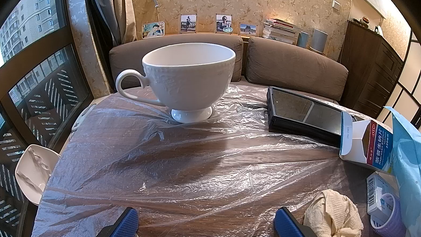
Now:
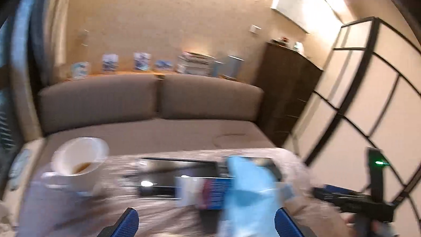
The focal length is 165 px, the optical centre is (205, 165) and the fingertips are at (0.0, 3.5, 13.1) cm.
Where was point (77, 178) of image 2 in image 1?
[192, 70]
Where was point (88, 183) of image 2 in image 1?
[203, 91]
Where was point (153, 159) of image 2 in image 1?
[282, 91]
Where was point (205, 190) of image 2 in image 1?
[372, 136]
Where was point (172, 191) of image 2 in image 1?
[315, 133]
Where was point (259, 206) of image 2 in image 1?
out of view
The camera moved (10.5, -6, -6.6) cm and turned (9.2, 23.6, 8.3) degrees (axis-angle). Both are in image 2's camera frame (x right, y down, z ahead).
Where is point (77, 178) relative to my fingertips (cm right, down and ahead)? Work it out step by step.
Same point in image 1: (192, 70)
Lens distortion: too large to triangulate
Estimated depth ≈ 16.0 cm
Right of the camera ≈ -16.2 cm
Down from the camera ≈ 1.6 cm
Offset = (right, down, depth) − fingertips = (-16.2, 1.6, 16.0) − (0.0, 3.5, 13.1) = (-16.2, -1.9, 2.9) cm
Is that point where the fingertips would close? no
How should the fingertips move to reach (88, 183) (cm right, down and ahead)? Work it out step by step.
Same point in image 1: (203, 91)
Lens distortion: too large to triangulate
Estimated depth ≈ 18.1 cm
Right of the camera ≈ -16.0 cm
Down from the camera ≈ 2.4 cm
Offset = (right, down, depth) − fingertips = (-16.0, 2.4, 18.1) − (0.0, 3.5, 13.1) = (-16.0, -1.1, 5.0) cm
Is that point where the fingertips would close? no
